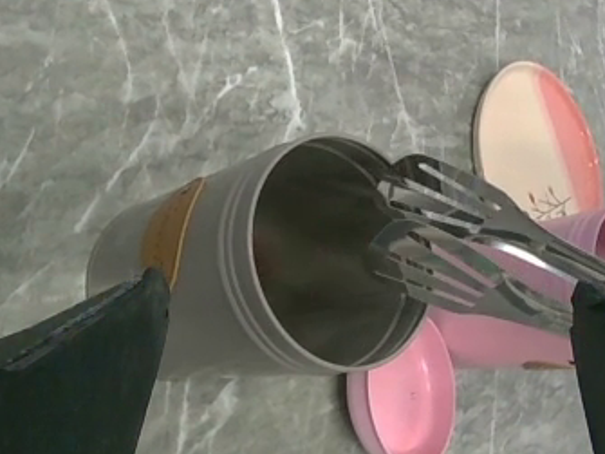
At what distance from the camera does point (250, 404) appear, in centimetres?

44.2 centimetres

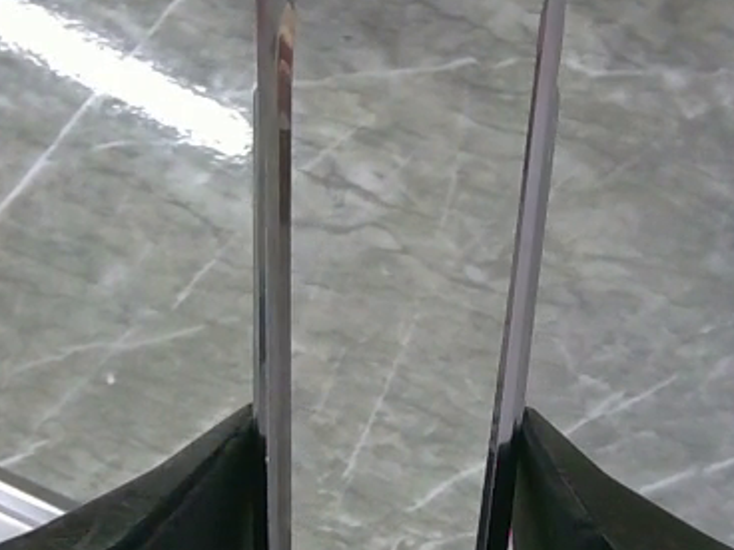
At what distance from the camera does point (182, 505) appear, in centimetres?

9.5 centimetres

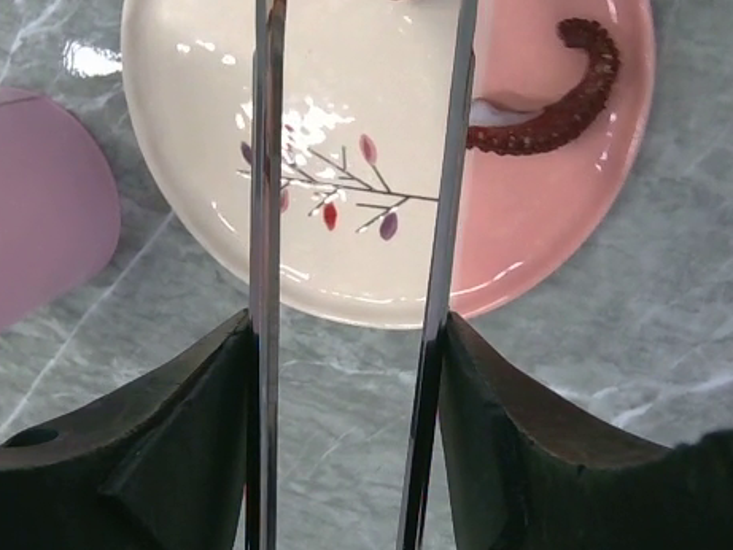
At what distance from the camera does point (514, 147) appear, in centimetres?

22.3 centimetres

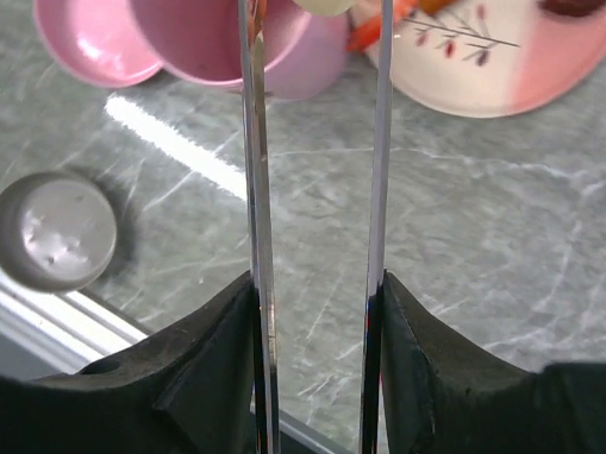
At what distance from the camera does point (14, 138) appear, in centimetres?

45.5 centimetres

